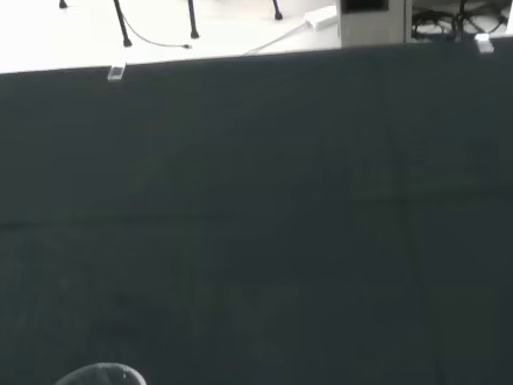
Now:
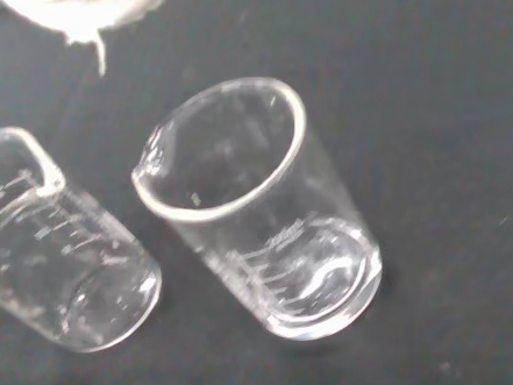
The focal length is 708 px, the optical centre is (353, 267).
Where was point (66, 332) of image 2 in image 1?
out of view
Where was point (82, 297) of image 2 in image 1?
out of view
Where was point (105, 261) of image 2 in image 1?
out of view
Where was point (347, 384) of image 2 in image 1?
out of view
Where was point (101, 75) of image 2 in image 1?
out of view
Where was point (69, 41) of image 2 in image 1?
out of view
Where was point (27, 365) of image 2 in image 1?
out of view
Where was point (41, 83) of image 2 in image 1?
out of view
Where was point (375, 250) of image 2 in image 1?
out of view
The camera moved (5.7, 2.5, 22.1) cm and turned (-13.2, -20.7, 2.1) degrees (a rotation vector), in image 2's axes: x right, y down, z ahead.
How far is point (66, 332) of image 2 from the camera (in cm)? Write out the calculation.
Match in image 1: out of view, so can't triangulate
Depth ≈ 34.0 cm
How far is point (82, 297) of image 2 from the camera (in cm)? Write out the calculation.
Match in image 1: out of view, so can't triangulate
Depth ≈ 33.2 cm
